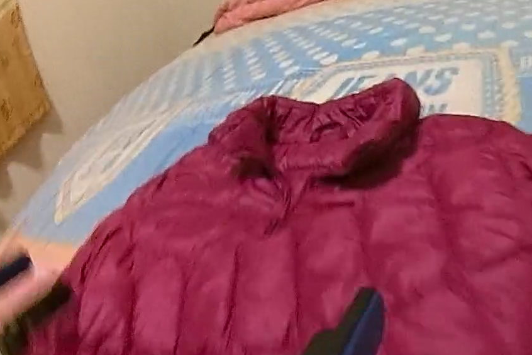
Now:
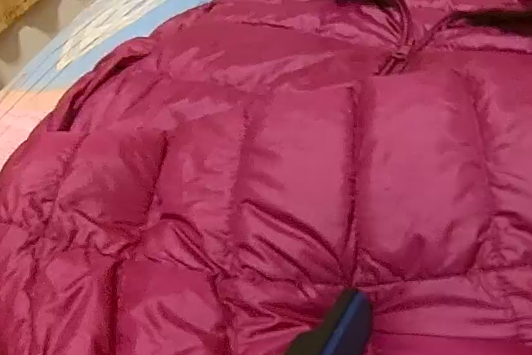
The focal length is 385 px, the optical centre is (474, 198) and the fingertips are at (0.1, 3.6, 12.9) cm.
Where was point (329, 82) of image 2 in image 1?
[231, 250]
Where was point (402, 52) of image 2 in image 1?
[279, 217]
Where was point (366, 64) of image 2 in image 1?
[256, 230]
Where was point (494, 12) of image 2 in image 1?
[330, 175]
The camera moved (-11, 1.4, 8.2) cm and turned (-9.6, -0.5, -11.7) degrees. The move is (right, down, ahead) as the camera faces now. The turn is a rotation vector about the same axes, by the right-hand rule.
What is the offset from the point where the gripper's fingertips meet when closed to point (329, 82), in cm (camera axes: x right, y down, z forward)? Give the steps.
Same point in image 1: (231, 250)
Lens distortion: too large to triangulate
Estimated depth: about 15.9 cm
Right of the camera: about -6.5 cm
Down from the camera: about -5.2 cm
Offset = (right, down, depth) - fingertips = (-6.5, -5.2, 15.9) - (0.1, 3.6, 12.9) = (-6.6, -8.8, 3.0) cm
Would closing now pinch that exact spot? no
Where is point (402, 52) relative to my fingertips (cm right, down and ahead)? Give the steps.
Same point in image 1: (279, 217)
Lens distortion: too large to triangulate
Estimated depth: about 19.8 cm
Right of the camera: about -4.0 cm
Down from the camera: about -8.0 cm
Offset = (right, down, depth) - fingertips = (-4.0, -8.0, 19.8) - (0.1, 3.6, 12.9) = (-4.1, -11.6, 6.9) cm
Would closing now pinch that exact spot? no
